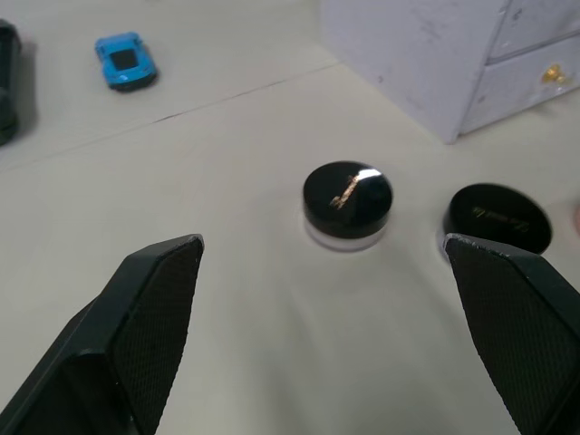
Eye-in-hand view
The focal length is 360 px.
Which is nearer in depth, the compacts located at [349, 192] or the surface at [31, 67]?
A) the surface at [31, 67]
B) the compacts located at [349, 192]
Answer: B) the compacts located at [349, 192]
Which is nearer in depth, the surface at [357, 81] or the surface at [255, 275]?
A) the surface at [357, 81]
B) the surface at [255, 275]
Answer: B) the surface at [255, 275]
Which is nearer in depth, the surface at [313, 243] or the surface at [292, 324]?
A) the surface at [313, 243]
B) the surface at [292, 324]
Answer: B) the surface at [292, 324]
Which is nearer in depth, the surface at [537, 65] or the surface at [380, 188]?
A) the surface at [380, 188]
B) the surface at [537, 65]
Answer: A) the surface at [380, 188]
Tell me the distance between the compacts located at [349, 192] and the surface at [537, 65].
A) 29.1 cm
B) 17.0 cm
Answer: B) 17.0 cm
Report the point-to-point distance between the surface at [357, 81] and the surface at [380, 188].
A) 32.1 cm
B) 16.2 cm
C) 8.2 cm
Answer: B) 16.2 cm
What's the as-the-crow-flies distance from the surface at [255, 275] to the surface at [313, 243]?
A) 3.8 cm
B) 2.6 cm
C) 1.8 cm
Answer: A) 3.8 cm
